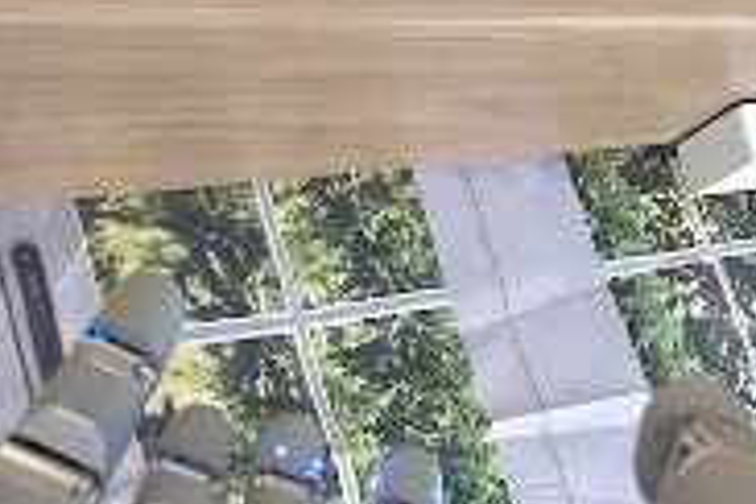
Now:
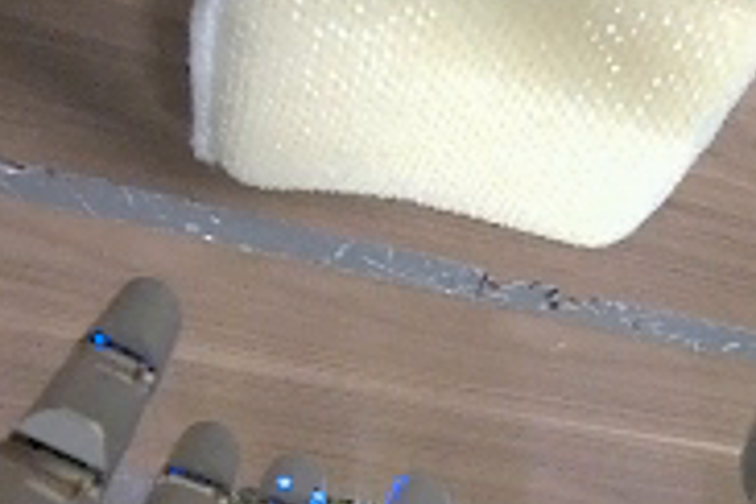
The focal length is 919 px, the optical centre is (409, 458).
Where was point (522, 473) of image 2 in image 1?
[404, 103]
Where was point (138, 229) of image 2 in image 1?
out of view
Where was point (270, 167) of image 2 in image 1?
out of view
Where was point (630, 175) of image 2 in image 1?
out of view
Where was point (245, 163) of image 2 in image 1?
out of view
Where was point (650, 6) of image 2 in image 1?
out of view
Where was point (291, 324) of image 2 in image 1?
out of view
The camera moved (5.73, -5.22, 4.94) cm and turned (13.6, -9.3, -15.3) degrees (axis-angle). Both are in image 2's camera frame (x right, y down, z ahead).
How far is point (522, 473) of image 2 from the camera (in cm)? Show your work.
Same point in image 1: (404, 103)
Lens distortion: small, but non-square pixels can throw off triangulation
Depth by eye ≈ 50.4 cm
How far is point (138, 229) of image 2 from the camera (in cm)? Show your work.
Same point in image 1: out of view, so can't triangulate
Depth by eye ≈ 26.7 cm
